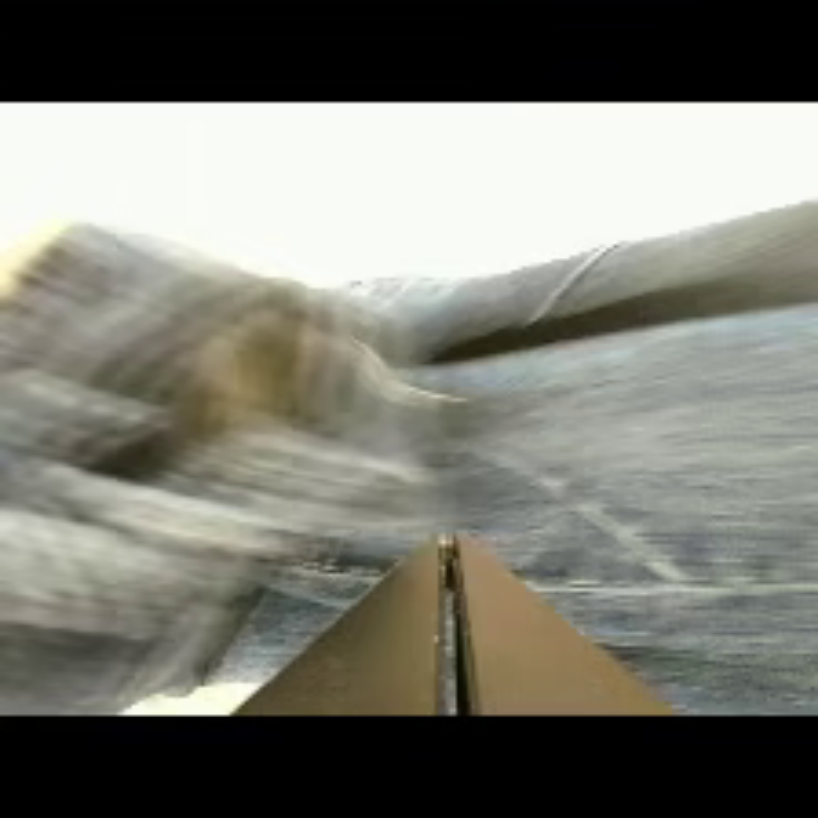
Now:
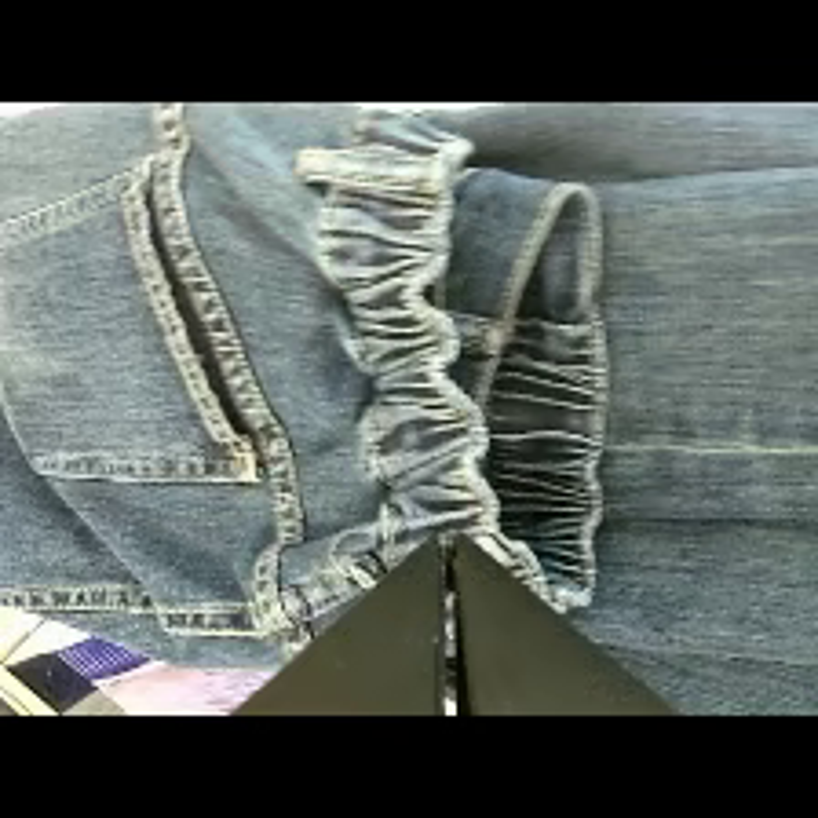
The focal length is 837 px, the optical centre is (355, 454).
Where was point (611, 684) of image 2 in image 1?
on the gripper
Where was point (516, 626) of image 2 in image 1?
on the gripper
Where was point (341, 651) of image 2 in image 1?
on the gripper
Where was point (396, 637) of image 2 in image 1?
on the gripper
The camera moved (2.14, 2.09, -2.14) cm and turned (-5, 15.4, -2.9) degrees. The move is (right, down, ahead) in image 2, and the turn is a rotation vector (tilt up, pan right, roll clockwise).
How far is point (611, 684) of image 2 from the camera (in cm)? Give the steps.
In image 1: it moves with the camera, so can't triangulate
Depth by eye ≈ 10.5 cm
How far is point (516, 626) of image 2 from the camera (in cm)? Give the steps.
In image 1: it moves with the camera, so can't triangulate
Depth by eye ≈ 12.3 cm
